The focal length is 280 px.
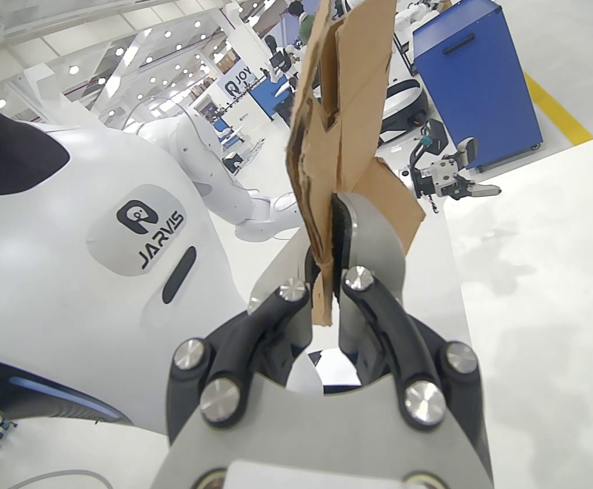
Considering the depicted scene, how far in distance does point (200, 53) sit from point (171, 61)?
679mm

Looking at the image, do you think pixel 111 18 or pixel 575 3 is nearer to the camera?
pixel 575 3

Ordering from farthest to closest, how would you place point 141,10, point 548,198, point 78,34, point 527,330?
point 141,10 > point 78,34 > point 548,198 > point 527,330

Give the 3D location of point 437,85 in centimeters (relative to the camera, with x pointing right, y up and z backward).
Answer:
(72.3, 80.3, -126.5)

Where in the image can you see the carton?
(359,92)

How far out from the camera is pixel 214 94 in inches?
212.31

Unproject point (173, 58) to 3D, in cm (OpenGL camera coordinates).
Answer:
(-260.2, 394.3, -560.4)

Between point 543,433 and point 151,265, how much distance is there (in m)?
0.54

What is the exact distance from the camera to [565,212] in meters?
0.51

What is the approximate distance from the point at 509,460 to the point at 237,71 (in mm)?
6412

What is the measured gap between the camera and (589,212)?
47.4cm

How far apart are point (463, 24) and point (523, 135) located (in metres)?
0.67

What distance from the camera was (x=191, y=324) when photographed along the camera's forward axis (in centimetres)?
34.0

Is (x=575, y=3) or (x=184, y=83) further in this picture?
(x=184, y=83)

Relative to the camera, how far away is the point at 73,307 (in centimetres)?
22.4

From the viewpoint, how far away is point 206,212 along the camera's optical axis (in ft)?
1.22

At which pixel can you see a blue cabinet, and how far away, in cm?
(475, 74), 119.1 cm

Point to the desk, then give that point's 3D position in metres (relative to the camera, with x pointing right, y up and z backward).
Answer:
(550, 268), at (0.470, -0.046, -0.472)

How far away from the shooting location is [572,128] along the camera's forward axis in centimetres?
135.1

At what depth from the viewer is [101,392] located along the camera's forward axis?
0.857ft
